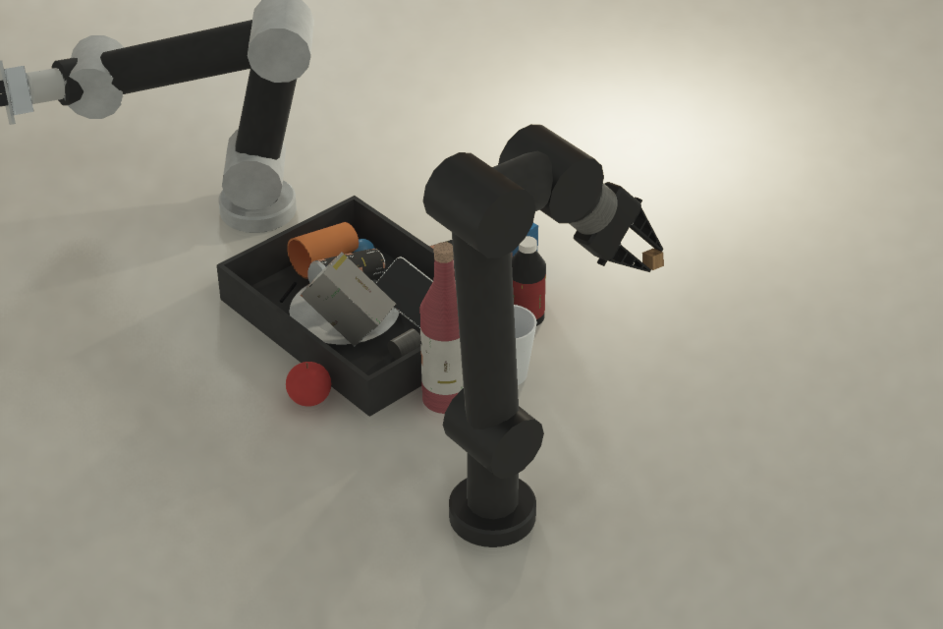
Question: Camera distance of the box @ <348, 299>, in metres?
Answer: Approximately 2.90m

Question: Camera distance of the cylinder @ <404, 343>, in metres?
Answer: Approximately 2.95m

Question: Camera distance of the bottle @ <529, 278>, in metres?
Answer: Approximately 2.97m

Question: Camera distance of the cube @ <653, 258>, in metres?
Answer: Approximately 2.61m

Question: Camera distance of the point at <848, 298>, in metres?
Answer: Approximately 3.09m

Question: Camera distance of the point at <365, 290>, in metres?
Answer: Approximately 2.93m

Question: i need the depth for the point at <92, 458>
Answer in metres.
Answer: Approximately 2.79m

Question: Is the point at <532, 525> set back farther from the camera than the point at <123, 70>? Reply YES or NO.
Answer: NO

